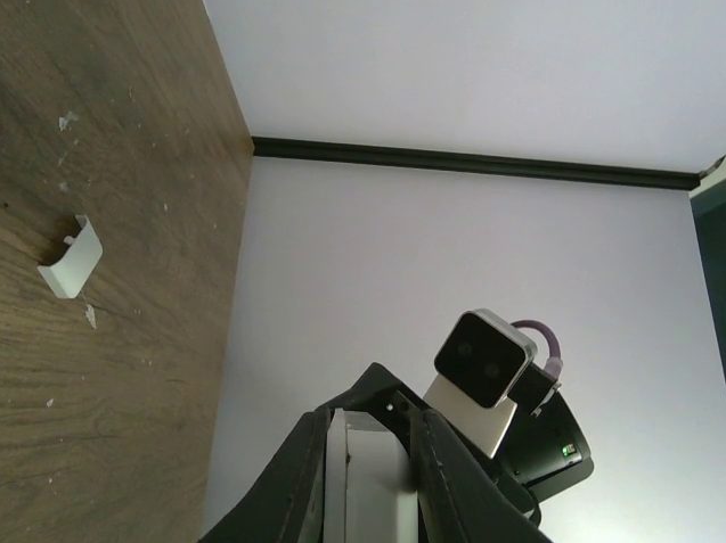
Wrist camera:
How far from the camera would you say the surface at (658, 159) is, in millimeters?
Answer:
Roughly 896 millimeters from the viewpoint.
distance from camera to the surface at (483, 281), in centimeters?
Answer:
87.1 centimeters from the camera.
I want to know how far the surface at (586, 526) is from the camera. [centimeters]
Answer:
Depth: 75.4 centimeters.
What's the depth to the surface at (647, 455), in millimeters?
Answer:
About 794 millimeters from the camera.
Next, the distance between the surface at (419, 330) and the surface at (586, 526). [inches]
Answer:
About 17.3 inches, straight-line.
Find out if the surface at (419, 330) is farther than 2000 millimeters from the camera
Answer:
no
